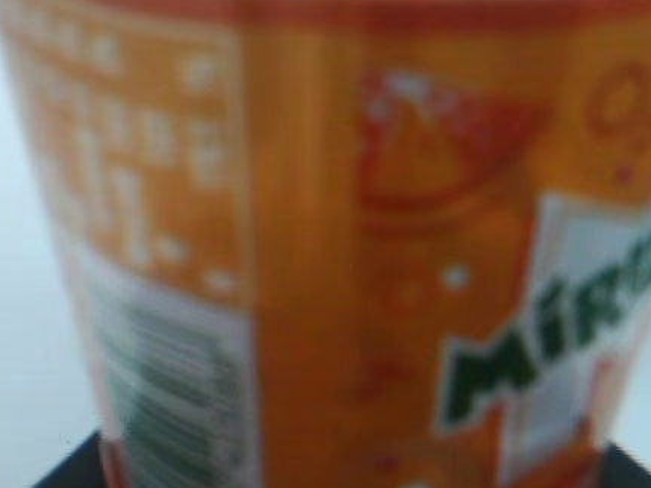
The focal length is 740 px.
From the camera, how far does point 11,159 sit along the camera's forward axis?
0.379 metres

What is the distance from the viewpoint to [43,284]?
11.75 inches

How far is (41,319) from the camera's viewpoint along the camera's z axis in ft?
0.924

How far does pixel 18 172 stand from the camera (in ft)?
1.210
